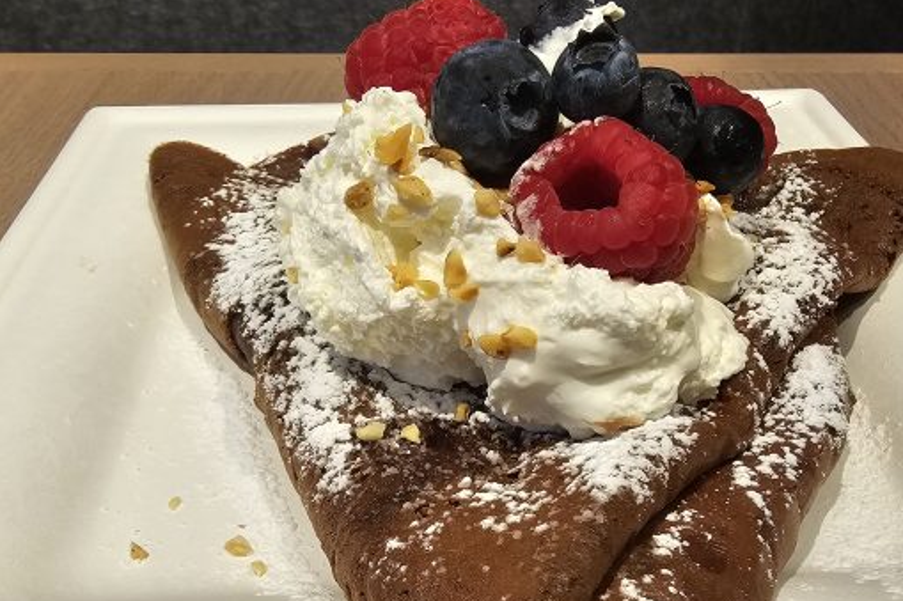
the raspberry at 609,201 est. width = 24 millimeters
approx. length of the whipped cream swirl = 62 millimeters
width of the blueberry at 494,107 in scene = 17 millimeters
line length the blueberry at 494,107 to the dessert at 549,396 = 41 millimeters
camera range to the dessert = 180 millimeters
